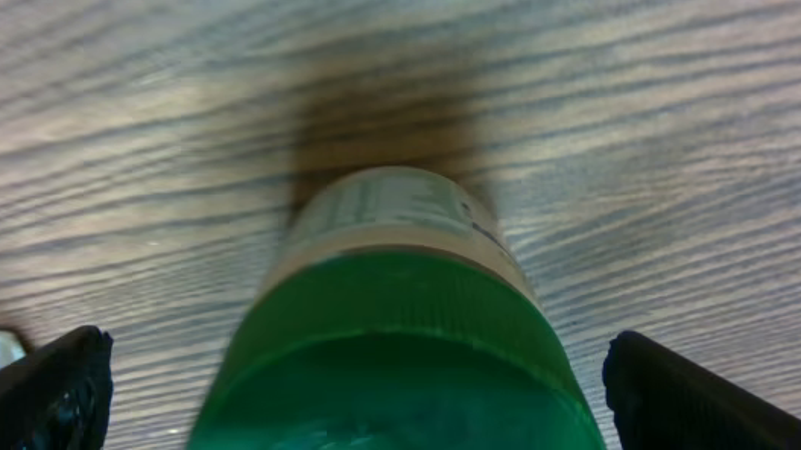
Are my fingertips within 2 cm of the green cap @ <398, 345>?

nope

